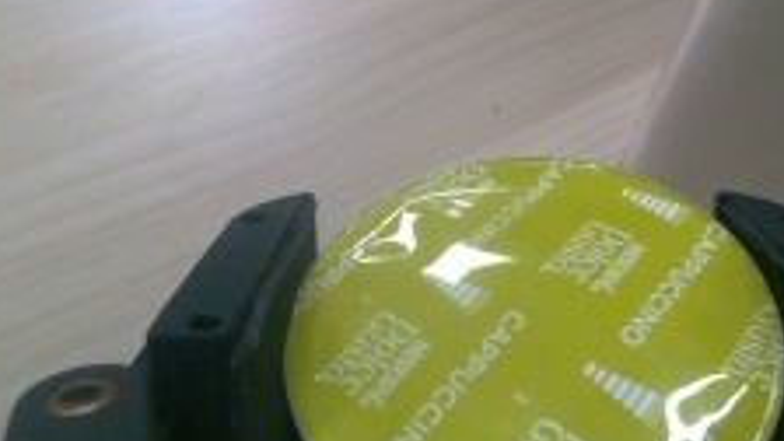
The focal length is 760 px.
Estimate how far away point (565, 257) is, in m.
0.081
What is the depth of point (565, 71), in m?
0.277
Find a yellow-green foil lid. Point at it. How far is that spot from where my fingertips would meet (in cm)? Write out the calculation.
Where the fingertips would meet: at (510, 246), depth: about 11.2 cm
Yellow-green foil lid: at (537, 351), depth: about 7.4 cm
Forward = object depth - fingertip depth = 7.4 - 11.2 = -3.8 cm
Right of the fingertips: about -0.1 cm
Down from the fingertips: about 0.8 cm
Straight-line distance = sqrt(forward^2 + right^2 + down^2) = sqrt((-3.8)^2 + (-0.1)^2 + 0.8^2) = 3.9 cm
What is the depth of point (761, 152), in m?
0.175
